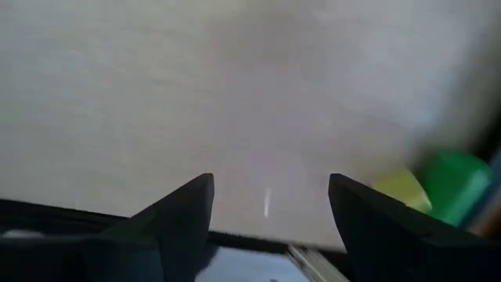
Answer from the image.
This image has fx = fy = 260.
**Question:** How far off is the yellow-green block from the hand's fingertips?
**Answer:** Around 13 centimeters to the yellow-green block.

